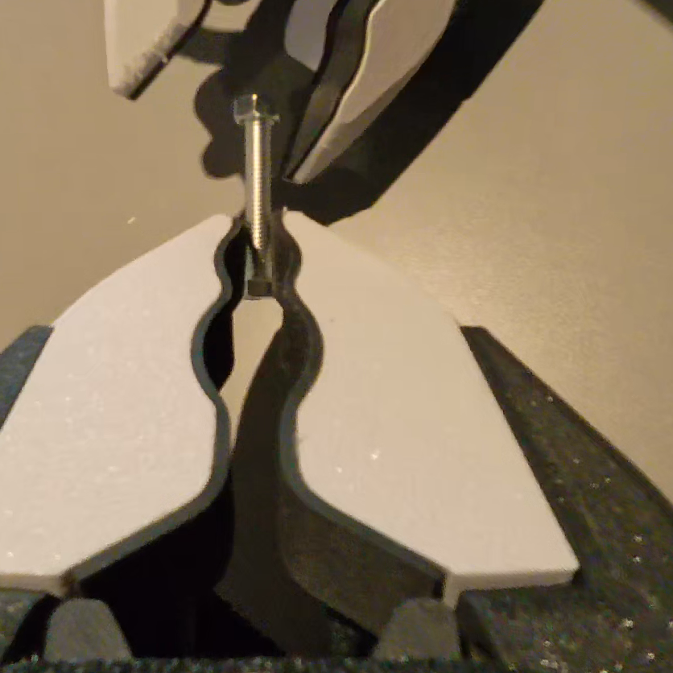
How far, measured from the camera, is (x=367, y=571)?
2.79 inches

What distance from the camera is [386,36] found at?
152mm

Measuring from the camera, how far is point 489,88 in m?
0.185

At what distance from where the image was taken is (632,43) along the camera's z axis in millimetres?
182

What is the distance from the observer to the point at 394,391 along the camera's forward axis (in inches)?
3.50

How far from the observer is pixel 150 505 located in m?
0.070

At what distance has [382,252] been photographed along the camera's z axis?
0.570 feet

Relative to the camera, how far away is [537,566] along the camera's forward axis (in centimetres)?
7.1

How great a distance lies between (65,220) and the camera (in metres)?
0.196

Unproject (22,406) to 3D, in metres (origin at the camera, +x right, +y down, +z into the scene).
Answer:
(-0.040, 0.009, 0.079)
